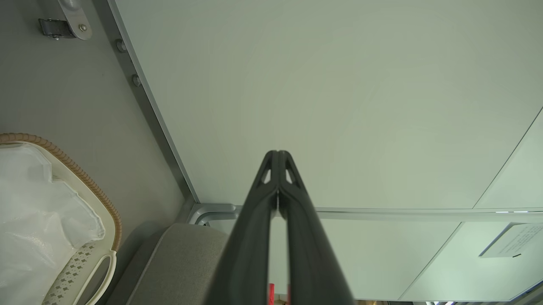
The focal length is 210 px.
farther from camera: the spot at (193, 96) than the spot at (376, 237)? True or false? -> False.
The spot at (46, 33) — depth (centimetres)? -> 36 cm.
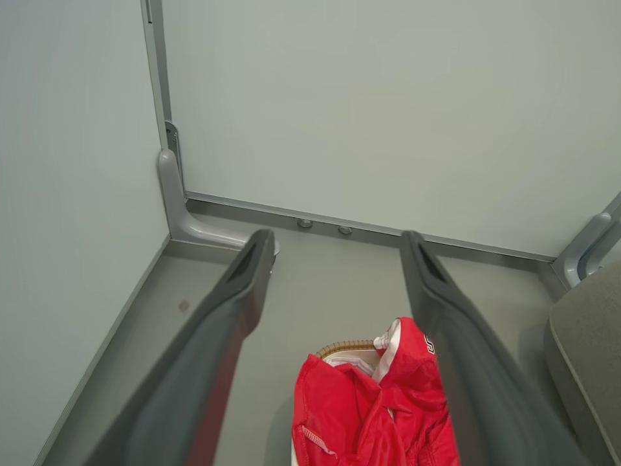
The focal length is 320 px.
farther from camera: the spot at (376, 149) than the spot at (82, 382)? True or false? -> True.
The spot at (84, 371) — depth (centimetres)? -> 41 cm.
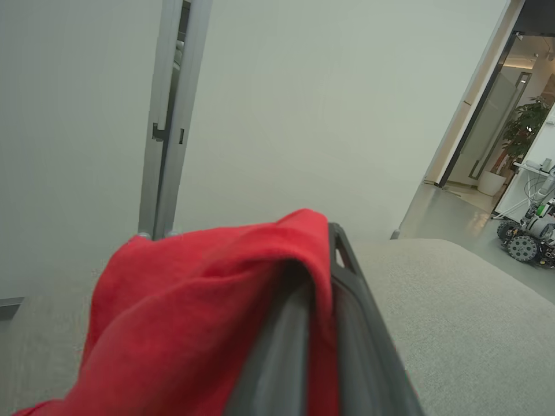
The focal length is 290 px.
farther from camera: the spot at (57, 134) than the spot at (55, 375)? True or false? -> True.
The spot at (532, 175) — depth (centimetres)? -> 300 cm.
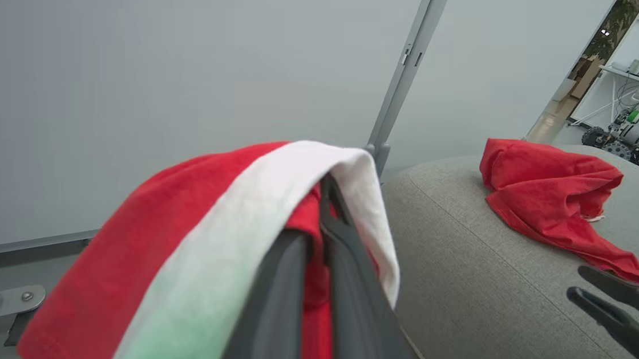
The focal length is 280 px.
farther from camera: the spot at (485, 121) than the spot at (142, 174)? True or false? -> True.
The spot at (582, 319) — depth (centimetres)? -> 32 cm.
